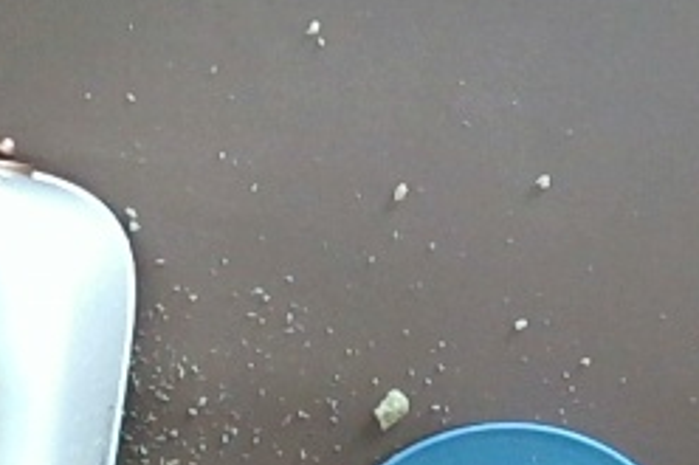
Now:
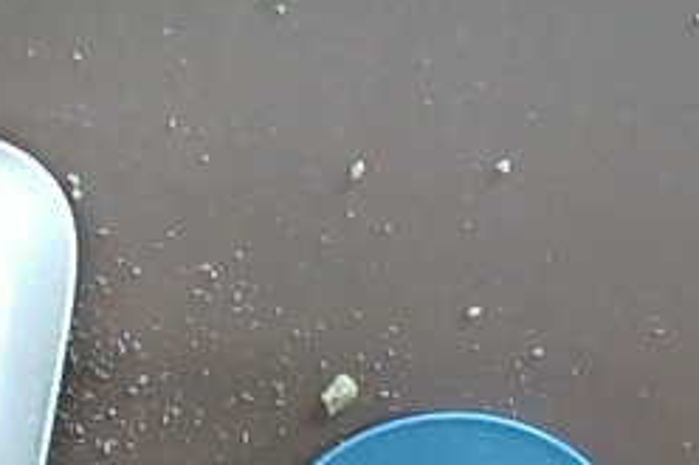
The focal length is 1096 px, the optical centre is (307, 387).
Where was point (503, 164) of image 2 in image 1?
[542, 180]
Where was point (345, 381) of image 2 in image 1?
[396, 397]
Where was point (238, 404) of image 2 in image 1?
[294, 422]
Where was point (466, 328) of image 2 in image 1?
[513, 340]
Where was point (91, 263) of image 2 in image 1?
[149, 291]
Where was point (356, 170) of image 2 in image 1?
[399, 192]
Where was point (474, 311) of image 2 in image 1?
[521, 324]
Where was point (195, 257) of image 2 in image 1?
[248, 282]
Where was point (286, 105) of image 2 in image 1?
[329, 133]
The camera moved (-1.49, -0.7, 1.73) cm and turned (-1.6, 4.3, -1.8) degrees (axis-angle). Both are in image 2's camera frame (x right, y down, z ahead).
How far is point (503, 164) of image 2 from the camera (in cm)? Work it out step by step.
Same point in image 1: (542, 180)
Lens distortion: small
With the camera's turn undone = (542, 180) rotated by (1.6, -4.3, 1.8) degrees = (465, 157)
Shift in x = 465 - 503 = -38 px
Pixels from centre = 465 - 307 = 158 px
Depth = (focal length * move right - pixels from centre * move ahead) / shift = (1096 * (-1.49) - 158 * 1.73) / (-38) = (-1633.04 - 273.34) / (-38) = -1906.38 / (-38) = 50.2 cm
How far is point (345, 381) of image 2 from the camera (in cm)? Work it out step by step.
Same point in image 1: (396, 397)
Lens distortion: small
With the camera's turn undone = (396, 397) rotated by (1.6, -4.3, 1.8) degrees = (314, 368)
Shift in x = 314 - 345 = -31 px
Pixels from centre = 314 - 307 = 7 px
Depth = (focal length * move right - pixels from centre * move ahead) / shift = (1096 * (-1.49) - 7 * 1.73) / (-31) = (-1633.04 - 12.11) / (-31) = -1645.15 / (-31) = 53.1 cm
